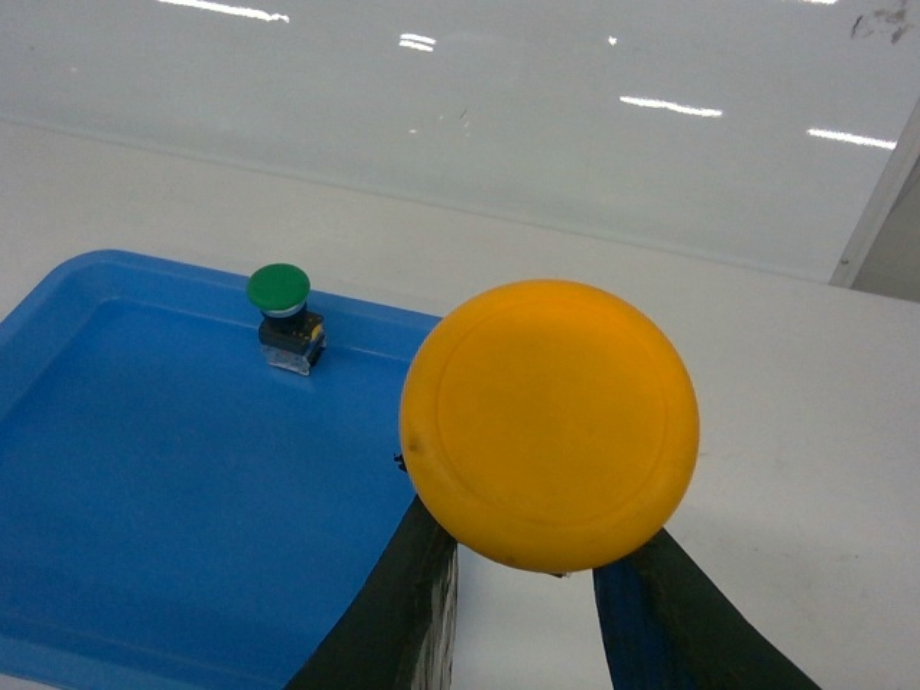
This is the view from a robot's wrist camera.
In this image, is the green button seen at column 279, row 286 narrower than 2 centimeters? (Y/N) N.
What does the yellow button seen at column 551, row 420 measure across? A rough figure will do. 4 centimeters.
I need the actual distance from the green button seen at column 279, row 286 to the yellow button seen at column 551, row 420, not the on-screen one. A rough figure will do. 31 centimeters.
Identify whichever of the green button seen at column 279, row 286 and the yellow button seen at column 551, row 420 lies farther from the camera. The green button.
